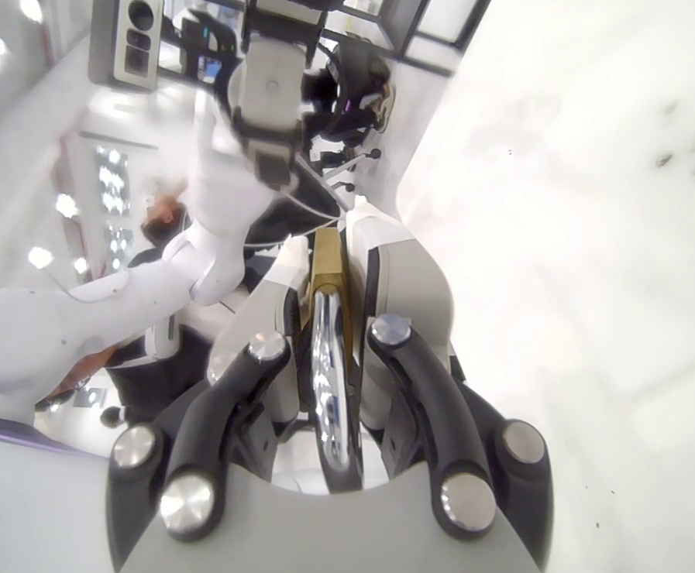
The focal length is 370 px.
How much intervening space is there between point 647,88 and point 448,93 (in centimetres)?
26.6

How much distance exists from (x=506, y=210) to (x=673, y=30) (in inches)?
6.92

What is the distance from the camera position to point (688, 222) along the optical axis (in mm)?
207

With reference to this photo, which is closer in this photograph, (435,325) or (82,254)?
(435,325)

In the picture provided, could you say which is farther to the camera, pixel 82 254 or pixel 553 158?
pixel 82 254

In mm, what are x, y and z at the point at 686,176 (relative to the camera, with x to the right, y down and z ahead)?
(201, -64, 208)

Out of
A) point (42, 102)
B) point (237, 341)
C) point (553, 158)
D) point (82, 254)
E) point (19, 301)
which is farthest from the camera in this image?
point (82, 254)

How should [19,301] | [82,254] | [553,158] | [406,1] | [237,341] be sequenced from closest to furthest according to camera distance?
[237,341] < [553,158] < [19,301] < [406,1] < [82,254]

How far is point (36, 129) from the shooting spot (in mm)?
3728

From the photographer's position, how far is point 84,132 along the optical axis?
420.8 centimetres

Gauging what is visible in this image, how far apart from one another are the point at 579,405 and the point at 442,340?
0.24 m

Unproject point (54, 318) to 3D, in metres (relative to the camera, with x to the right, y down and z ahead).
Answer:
(-0.343, 0.039, 0.424)

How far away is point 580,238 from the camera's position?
274 millimetres

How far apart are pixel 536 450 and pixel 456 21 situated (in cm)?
163.8

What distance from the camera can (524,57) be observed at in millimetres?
335

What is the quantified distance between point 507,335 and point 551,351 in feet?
0.16

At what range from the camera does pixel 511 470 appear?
2.70 inches

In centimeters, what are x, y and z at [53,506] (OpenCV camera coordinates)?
(-22.6, 17.0, 28.2)

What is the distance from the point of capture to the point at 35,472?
0.29 metres

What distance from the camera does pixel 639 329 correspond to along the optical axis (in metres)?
0.23

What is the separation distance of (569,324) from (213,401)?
284mm

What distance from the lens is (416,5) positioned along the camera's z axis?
3.254 feet

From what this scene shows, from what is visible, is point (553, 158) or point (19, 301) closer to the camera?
point (553, 158)
